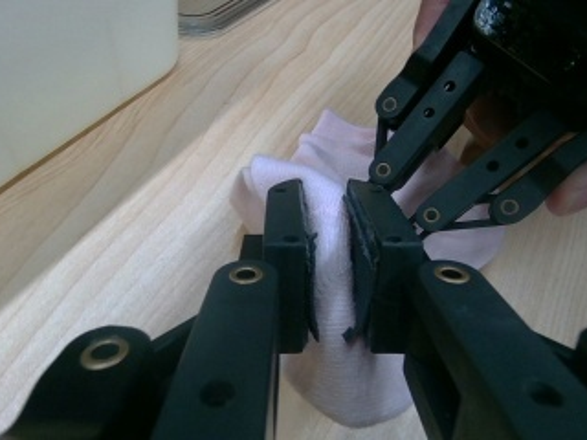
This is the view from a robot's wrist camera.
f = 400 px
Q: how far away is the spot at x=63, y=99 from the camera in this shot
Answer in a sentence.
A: Looking through the camera, the spot at x=63, y=99 is about 0.163 meters away.
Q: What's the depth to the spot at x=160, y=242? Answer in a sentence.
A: From the viewpoint of this photo, the spot at x=160, y=242 is 0.161 meters away.
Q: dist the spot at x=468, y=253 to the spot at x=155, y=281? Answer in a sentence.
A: Measured point to point, the spot at x=468, y=253 and the spot at x=155, y=281 are 0.134 meters apart.
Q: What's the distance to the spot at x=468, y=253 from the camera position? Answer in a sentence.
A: The camera's distance to the spot at x=468, y=253 comes out to 0.178 meters.
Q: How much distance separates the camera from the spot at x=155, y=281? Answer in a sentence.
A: From the viewpoint of this photo, the spot at x=155, y=281 is 0.152 meters away.
